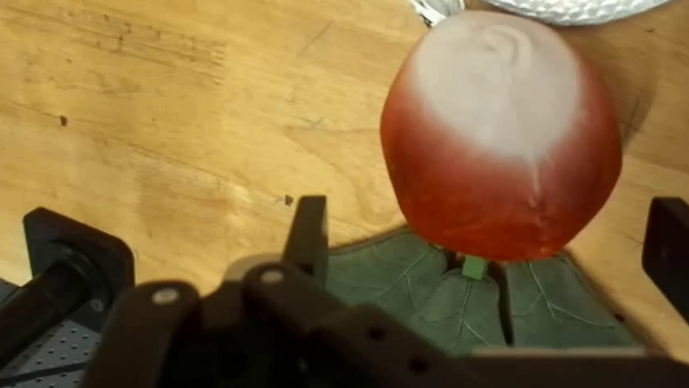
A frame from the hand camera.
the toy radish span across ... 0.075 m
the toy radish camera depth ... 0.174 m
